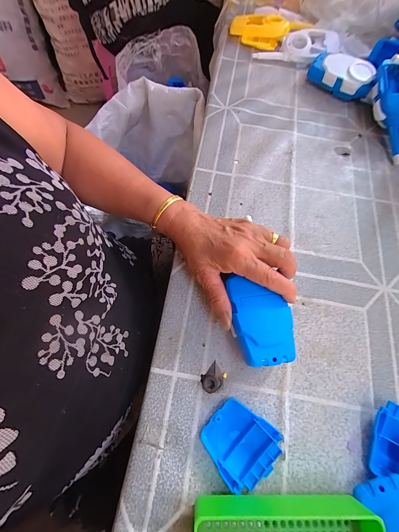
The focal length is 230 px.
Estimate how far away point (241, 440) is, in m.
0.204
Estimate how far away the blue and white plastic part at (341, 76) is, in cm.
36.4
